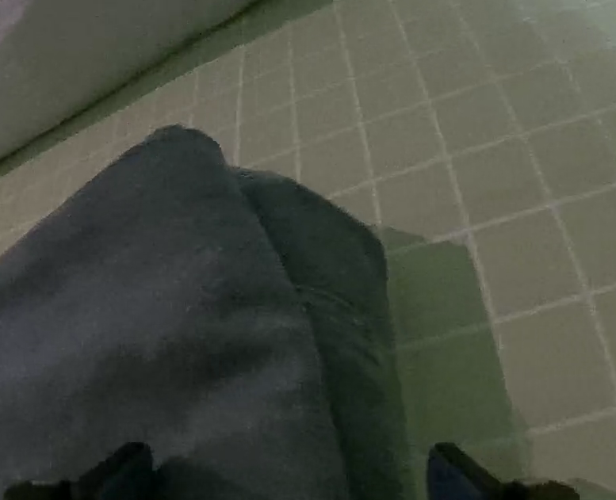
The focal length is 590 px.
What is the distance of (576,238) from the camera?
21.4cm

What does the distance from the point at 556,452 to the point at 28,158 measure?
0.469 m

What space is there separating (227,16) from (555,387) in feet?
1.213

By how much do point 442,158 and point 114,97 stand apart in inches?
11.98

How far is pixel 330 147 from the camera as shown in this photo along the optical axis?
0.303m

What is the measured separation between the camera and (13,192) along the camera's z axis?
0.454 metres

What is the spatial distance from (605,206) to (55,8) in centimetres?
37.1

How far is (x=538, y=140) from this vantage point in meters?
0.250

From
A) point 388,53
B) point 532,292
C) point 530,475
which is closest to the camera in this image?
point 530,475

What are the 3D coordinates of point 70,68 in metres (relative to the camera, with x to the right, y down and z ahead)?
(-0.183, -0.145, 0.423)

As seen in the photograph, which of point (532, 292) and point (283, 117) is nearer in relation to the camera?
point (532, 292)

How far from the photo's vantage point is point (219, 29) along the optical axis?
1.460ft

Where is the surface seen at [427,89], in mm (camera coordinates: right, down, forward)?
(63, -85, 300)

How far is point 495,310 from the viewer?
0.696ft

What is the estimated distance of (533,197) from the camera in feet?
0.767

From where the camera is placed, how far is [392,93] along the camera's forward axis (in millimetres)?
309

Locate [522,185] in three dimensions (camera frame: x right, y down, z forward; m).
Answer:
(0.091, -0.029, 0.240)

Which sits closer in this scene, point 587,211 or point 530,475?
point 530,475

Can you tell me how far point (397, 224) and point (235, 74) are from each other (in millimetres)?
197

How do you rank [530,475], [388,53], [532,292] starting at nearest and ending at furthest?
[530,475], [532,292], [388,53]

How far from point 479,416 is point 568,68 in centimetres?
18.3

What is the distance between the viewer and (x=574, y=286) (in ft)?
0.666
